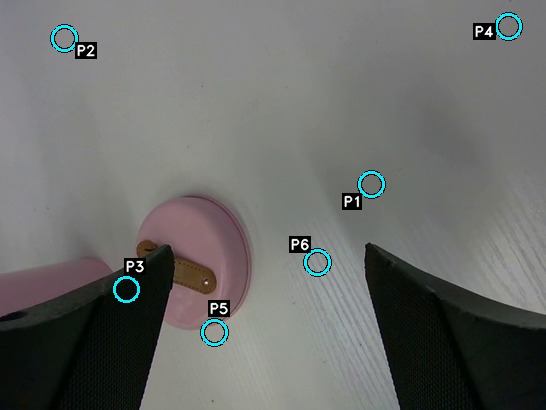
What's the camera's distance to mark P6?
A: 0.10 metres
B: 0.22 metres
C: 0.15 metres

B

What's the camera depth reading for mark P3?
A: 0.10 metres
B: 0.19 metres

A

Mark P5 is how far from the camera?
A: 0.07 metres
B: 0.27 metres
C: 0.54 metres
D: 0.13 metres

B

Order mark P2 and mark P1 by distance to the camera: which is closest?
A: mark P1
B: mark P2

A

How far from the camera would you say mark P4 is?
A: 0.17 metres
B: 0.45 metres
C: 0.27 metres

A

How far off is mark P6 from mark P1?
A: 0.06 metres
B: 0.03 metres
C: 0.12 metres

A

